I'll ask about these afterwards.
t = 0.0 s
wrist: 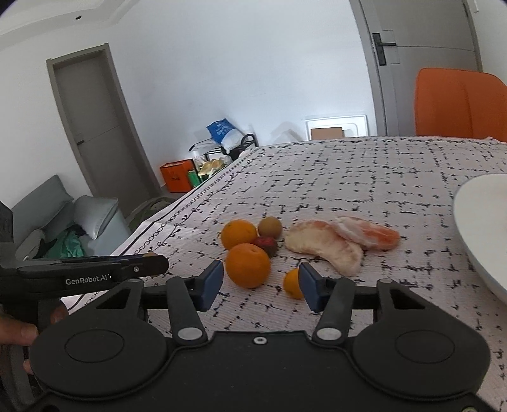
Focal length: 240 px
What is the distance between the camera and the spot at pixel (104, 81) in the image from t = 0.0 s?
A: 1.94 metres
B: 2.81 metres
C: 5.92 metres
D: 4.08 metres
A
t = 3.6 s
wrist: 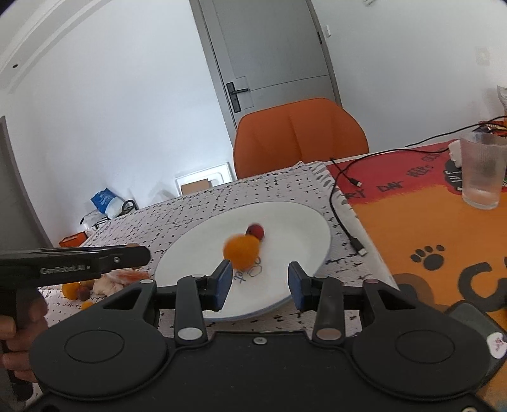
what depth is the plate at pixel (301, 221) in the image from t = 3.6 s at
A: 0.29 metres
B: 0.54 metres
A
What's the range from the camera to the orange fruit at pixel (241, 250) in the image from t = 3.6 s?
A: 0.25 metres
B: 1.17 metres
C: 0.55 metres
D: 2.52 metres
A
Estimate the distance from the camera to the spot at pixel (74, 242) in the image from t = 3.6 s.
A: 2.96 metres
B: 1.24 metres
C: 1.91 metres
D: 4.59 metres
C
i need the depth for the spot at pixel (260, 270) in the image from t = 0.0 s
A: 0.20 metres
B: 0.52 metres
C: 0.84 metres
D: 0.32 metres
A
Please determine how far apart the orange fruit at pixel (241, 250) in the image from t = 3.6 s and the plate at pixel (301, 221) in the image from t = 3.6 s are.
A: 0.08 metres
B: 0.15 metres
A
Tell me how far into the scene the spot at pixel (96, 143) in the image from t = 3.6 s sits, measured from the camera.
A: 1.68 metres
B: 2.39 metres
A
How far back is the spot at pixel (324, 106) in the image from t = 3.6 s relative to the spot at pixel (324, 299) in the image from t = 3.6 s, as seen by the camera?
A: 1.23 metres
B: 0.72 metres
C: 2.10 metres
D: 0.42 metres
B
